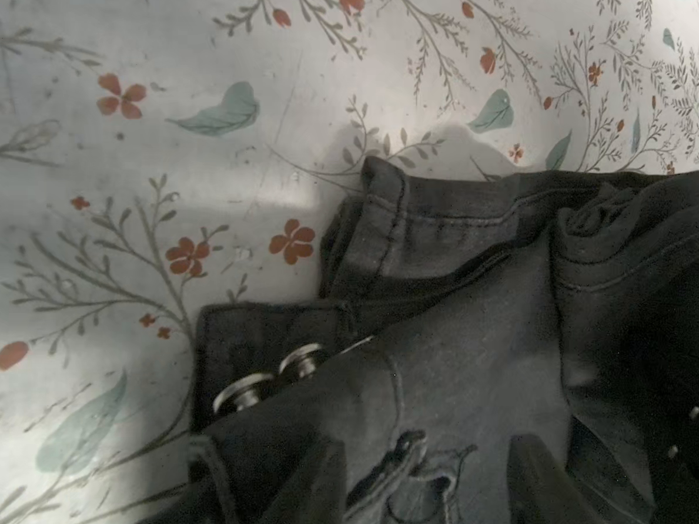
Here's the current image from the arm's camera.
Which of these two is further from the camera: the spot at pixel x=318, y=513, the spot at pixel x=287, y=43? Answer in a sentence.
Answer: Of the spot at pixel x=318, y=513 and the spot at pixel x=287, y=43, the more remote from the camera is the spot at pixel x=287, y=43.
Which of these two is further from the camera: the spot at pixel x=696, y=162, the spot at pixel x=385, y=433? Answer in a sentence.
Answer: Of the spot at pixel x=696, y=162 and the spot at pixel x=385, y=433, the more remote from the camera is the spot at pixel x=696, y=162.
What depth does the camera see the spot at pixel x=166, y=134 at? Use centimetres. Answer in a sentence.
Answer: The spot at pixel x=166, y=134 has a depth from the camera of 13.6 cm.
